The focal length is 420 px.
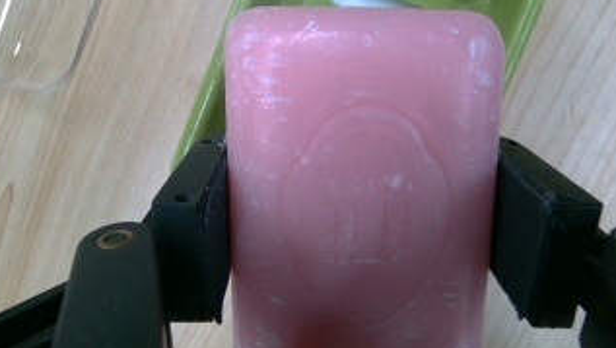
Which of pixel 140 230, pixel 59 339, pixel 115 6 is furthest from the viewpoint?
pixel 115 6

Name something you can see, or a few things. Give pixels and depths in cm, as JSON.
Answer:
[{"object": "pink soap bar", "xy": [364, 193], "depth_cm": 8.0}]

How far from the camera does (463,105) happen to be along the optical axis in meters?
0.08

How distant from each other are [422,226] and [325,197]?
20 millimetres

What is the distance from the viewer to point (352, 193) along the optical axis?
0.08 meters

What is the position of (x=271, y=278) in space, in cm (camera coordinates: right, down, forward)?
(-0.7, 2.1, 8.6)

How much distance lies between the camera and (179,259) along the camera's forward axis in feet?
0.25

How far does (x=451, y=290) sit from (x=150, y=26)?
156 mm

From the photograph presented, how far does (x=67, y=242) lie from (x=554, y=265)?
186 millimetres

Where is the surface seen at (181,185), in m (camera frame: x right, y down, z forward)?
(-0.024, 0.002, 0.079)

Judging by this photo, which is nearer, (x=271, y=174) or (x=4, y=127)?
(x=271, y=174)

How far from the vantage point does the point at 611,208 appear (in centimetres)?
16.8

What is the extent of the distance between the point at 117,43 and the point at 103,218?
0.247 ft

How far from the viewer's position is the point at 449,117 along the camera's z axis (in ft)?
0.26

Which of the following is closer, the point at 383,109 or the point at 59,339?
the point at 59,339

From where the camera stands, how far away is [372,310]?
3.40 inches

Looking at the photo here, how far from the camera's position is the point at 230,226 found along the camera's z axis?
0.09m

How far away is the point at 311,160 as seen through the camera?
79 millimetres
